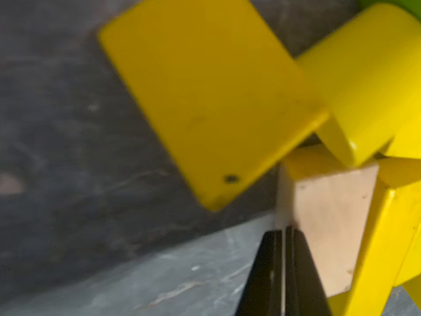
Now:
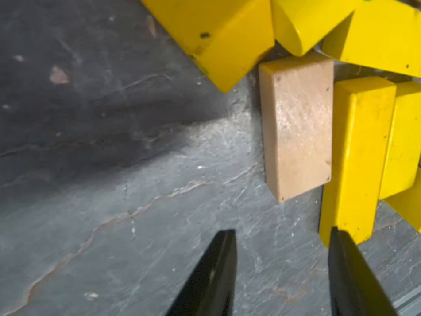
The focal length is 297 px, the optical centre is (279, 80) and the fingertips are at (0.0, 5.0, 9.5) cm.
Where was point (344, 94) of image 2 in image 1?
[381, 188]
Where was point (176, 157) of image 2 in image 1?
[167, 261]
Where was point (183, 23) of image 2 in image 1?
[200, 156]
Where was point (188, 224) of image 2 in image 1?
out of view
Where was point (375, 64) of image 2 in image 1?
out of view
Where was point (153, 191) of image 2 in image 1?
[132, 301]
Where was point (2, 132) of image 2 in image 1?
out of view
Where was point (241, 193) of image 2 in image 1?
[240, 287]
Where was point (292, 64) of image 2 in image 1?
[324, 166]
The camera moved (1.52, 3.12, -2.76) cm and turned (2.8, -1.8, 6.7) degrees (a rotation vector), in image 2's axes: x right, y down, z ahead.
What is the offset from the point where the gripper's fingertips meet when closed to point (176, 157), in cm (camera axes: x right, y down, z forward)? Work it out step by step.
Match in image 1: (167, 261)
Lens distortion: small
Corrected for the turn = (167, 261) rotated by (-2.8, 1.8, -6.7) degrees = (197, 291)
Disparity in y = 291 - 157 = 134 px
Pixels from centre = 291 - 80 = 211 px
Depth = (focal length * move down - pixels from centre * move ahead) / disparity = (297 * 3.12 - 211 * (-2.76)) / 134 = (926.64 - (-582.36)) / 134 = 1509 / 134 = 11.3 cm
Right of the camera: about -3.9 cm
Down from the camera: about 2.7 cm
Offset = (right, down, depth) - fingertips = (-3.9, 2.7, 11.3) - (0.0, 5.0, 9.5) = (-3.9, -2.3, 1.8) cm
Between the fingers? no
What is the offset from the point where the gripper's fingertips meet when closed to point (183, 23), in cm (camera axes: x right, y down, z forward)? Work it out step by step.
Match in image 1: (200, 156)
Lens distortion: small
Corrected for the turn = (200, 156) rotated by (-2.8, 1.8, -6.7) degrees = (219, 179)
Disparity in y = 179 - 23 = 156 px
Pixels from centre = 179 - 80 = 99 px
Depth = (focal length * move down - pixels from centre * move ahead) / disparity = (297 * 3.12 - 99 * (-2.76)) / 156 = (926.64 - (-273.24)) / 156 = 1199.88 / 156 = 7.7 cm
Right of the camera = (x - centre x) * depth / focal length = (183 - 279) * 7.7 / 297 = -2.5 cm
Down from the camera = (y - centre y) * depth / focal length = (23 - 80) * 7.7 / 297 = -1.5 cm
Offset = (right, down, depth) - fingertips = (-2.5, -1.5, 7.7) - (0.0, 5.0, 9.5) = (-2.5, -6.5, -1.8) cm
Between the fingers? no
